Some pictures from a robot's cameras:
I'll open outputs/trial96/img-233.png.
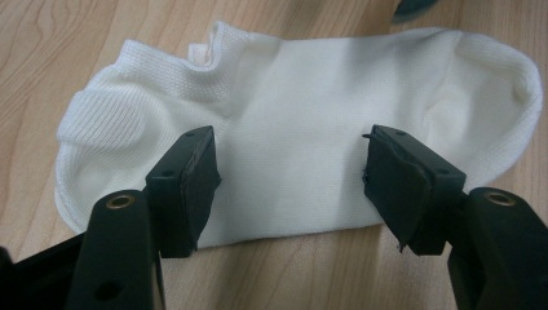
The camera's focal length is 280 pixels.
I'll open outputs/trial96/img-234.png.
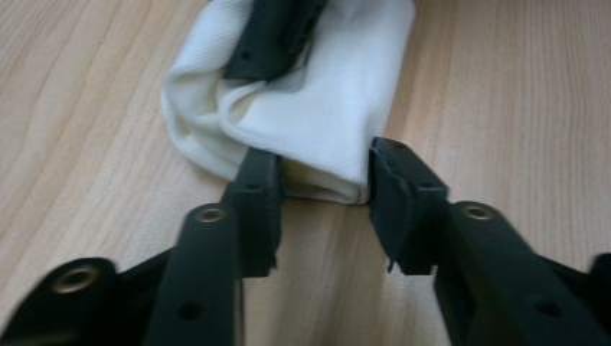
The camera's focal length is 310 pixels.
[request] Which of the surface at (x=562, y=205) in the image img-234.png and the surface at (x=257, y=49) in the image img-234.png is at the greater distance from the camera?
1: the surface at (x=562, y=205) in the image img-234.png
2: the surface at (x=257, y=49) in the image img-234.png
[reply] 1
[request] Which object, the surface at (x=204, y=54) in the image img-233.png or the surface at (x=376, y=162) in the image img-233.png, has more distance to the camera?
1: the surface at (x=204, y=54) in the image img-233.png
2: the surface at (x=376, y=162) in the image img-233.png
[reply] 1
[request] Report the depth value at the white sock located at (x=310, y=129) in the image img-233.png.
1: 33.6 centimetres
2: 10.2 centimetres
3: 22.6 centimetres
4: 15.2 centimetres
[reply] 2
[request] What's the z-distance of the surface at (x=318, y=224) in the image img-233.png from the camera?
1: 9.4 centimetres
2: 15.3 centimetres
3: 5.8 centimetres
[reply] 1
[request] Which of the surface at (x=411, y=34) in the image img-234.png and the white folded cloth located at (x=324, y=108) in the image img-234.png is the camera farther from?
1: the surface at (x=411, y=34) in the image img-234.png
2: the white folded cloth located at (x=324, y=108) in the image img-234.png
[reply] 1
